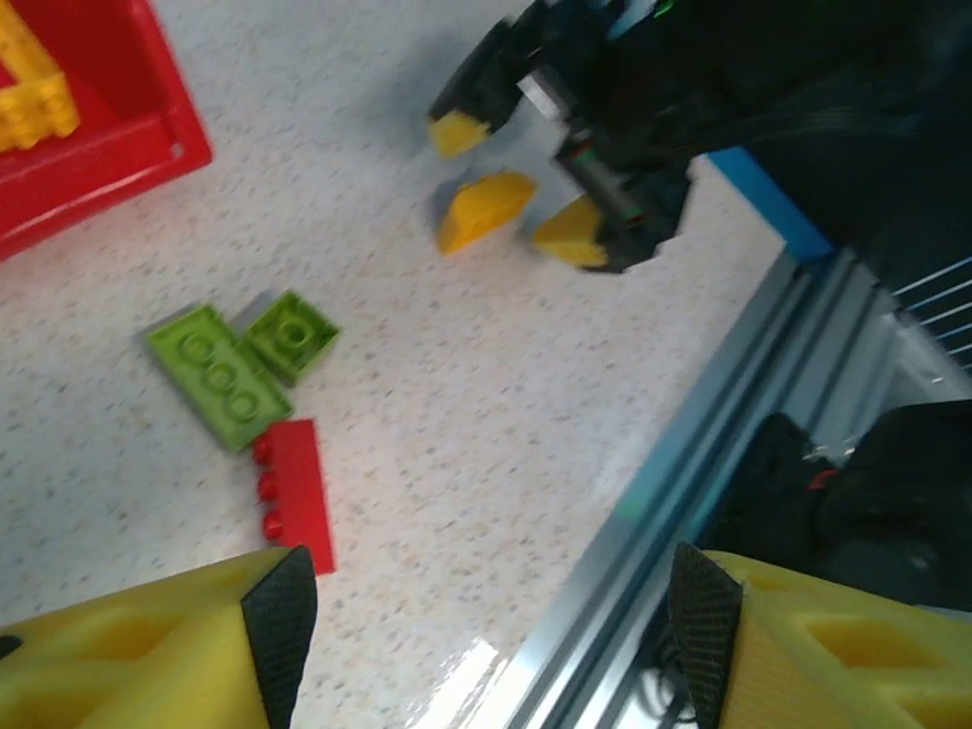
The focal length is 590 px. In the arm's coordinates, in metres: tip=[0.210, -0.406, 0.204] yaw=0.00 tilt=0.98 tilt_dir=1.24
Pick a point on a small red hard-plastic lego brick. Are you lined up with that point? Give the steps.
Small red hard-plastic lego brick: pixel (292, 479)
Spot straight below the gripper: (304, 612)
Error right in the picture ~ -0.016 m
Error up in the picture ~ 0.049 m
Picture right, in the arm's axes = (cos(yaw), sin(yaw)) = (cos(0.00), sin(0.00)) = (1.000, 0.000)
Picture up, in the arm's axes = (-sin(yaw), cos(yaw)) = (0.000, 1.000)
Move = error right * picture right + error up * picture up = -0.016 * (1.000, 0.000) + 0.049 * (0.000, 1.000) = (-0.016, 0.049) m
New position = tip + move = (0.210, -0.406) + (-0.016, 0.049) = (0.194, -0.357) m
Length of the move = sqrt((-0.016)**2 + 0.049**2) = 0.052 m
Lined up (within 0.02 m)? 0.052 >= 0.02, so no
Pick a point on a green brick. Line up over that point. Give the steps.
Green brick: pixel (231, 391)
Spot straight below the gripper: (304, 612)
Error right in the picture ~ -0.045 m
Error up in the picture ~ 0.090 m
Picture right, in the arm's axes = (cos(yaw), sin(yaw)) = (cos(0.00), sin(0.00)) = (1.000, 0.000)
Picture up, in the arm's axes = (-sin(yaw), cos(yaw)) = (0.000, 1.000)
Move = error right * picture right + error up * picture up = -0.045 * (1.000, 0.000) + 0.090 * (0.000, 1.000) = (-0.045, 0.090) m
New position = tip + move = (0.210, -0.406) + (-0.045, 0.090) = (0.165, -0.316) m
Length of the move = sqrt((-0.045)**2 + 0.090**2) = 0.101 m
Lined up to begin with (within 0.02 m)? 0.101 >= 0.02, so no
